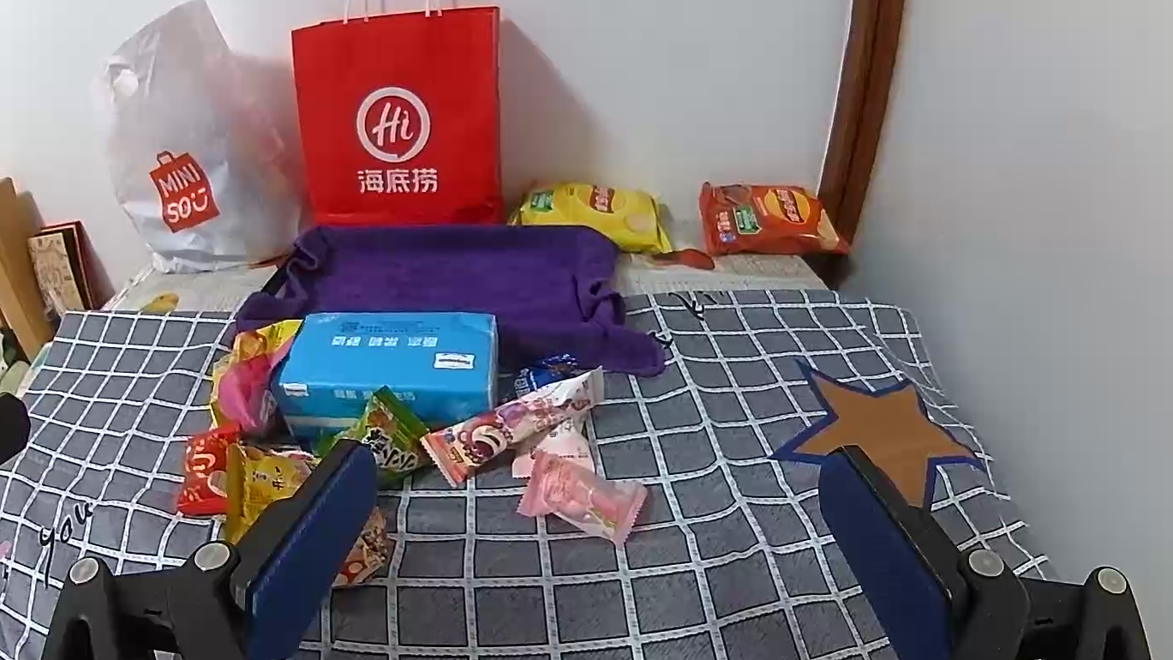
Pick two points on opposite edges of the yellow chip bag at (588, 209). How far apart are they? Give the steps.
True size ≈ 16.6 cm
Edges: (527, 195), (662, 228)
Size in pixels = √((662 − 527)² + (228 − 195)²) = 139 px
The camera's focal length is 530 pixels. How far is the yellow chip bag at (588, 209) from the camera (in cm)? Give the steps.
Depth = focal length × true size / size in pixels = 530 × 16.6 / 139 = 63.3 cm
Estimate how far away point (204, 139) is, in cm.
44.1
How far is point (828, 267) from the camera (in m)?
0.732
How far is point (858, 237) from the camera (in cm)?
69.3
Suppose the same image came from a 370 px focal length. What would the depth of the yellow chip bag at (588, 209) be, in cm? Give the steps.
Depth = focal length × true size / size in pixels = 370 × 16.6 / 139 = 44.2 cm
